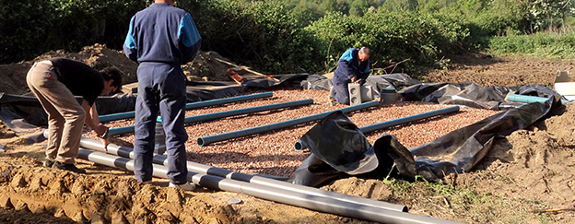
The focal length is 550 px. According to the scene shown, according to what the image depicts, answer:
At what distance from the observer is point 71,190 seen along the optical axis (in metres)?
4.33

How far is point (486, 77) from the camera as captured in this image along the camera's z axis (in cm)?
1524

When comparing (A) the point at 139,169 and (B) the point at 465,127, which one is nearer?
(A) the point at 139,169

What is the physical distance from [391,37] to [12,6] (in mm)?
10321

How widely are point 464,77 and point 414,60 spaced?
2.42m

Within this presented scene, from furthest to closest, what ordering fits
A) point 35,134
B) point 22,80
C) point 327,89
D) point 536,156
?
point 327,89 → point 22,80 → point 35,134 → point 536,156

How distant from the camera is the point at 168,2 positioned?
441cm

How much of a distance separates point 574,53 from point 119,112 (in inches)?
687

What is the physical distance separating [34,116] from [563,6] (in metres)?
23.7

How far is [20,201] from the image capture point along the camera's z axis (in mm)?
4149

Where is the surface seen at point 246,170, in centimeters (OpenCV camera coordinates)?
(-40, 58, 540)

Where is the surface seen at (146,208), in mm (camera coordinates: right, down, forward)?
(-1018, 700, 3967)

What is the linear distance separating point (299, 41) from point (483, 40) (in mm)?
10451

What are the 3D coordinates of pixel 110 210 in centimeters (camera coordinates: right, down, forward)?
(-127, 71, 391)

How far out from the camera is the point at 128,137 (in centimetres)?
686

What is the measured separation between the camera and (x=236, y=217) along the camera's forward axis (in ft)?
12.6

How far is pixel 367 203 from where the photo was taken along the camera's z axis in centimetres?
397

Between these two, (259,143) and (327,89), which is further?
(327,89)

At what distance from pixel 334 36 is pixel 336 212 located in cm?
1235

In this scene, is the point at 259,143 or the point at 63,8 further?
the point at 63,8

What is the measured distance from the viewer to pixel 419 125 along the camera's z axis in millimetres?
8131

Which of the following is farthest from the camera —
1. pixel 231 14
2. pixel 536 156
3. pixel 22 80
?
pixel 231 14

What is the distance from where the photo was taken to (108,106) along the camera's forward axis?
8518 mm
